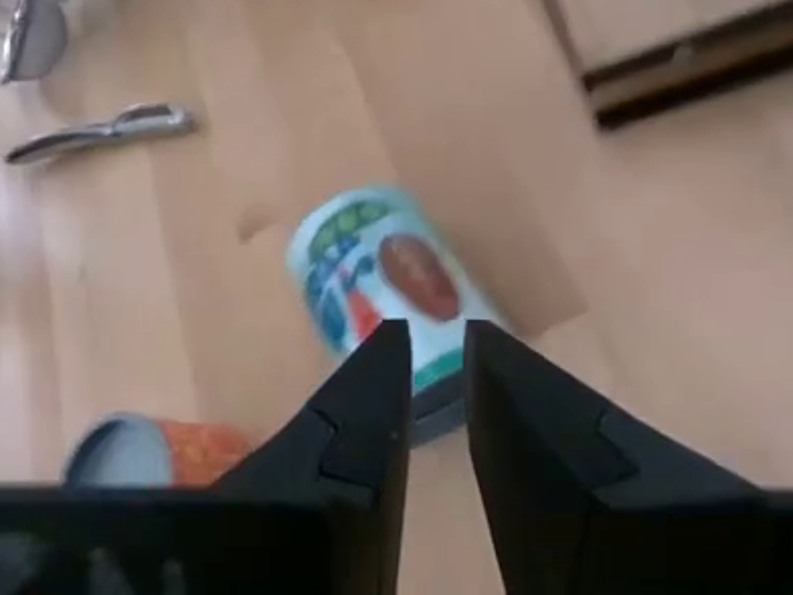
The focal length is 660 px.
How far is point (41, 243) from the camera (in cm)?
42.7
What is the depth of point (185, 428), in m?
0.277
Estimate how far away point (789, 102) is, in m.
0.246
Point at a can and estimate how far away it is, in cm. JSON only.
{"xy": [375, 270], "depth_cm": 23.4}
